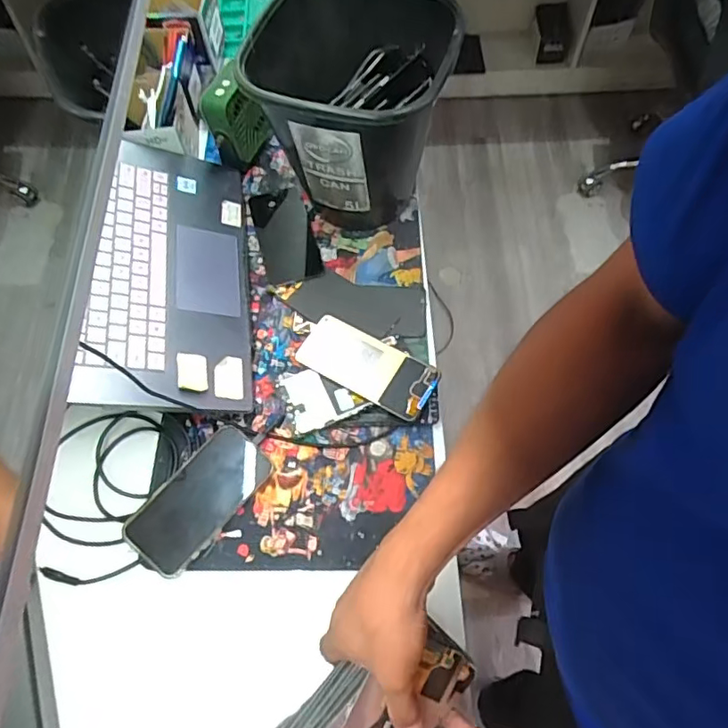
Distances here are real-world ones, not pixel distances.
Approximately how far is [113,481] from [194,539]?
0.117 meters

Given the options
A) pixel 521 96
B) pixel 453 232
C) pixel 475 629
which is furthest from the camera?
pixel 521 96

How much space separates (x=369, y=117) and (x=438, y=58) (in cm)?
18.2

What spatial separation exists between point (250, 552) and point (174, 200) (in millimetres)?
428

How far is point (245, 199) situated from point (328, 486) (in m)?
0.415

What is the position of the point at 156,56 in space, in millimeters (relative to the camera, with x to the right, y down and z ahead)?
(-292, -433, 789)

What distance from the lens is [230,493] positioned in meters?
0.572

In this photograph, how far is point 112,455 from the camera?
1.973 feet

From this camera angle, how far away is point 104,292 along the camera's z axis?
58.9 cm

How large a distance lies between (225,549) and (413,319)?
33.0cm

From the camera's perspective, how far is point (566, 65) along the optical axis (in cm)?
187.1

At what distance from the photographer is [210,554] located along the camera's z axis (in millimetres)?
556

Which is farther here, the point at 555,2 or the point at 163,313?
the point at 555,2

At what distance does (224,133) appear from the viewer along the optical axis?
2.346 feet

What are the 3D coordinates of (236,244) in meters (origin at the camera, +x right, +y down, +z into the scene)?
(-0.161, -0.151, 0.707)

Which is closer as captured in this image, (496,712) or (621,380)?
(621,380)

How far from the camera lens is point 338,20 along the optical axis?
0.632m

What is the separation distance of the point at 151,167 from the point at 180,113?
0.301 ft

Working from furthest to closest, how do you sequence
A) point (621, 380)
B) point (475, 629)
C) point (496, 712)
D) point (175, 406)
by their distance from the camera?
point (475, 629) → point (496, 712) → point (175, 406) → point (621, 380)

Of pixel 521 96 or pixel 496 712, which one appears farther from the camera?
pixel 521 96

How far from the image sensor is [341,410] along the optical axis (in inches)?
24.03

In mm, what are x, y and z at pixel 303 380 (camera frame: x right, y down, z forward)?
(-67, 19, 622)

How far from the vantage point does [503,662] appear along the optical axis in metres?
1.213
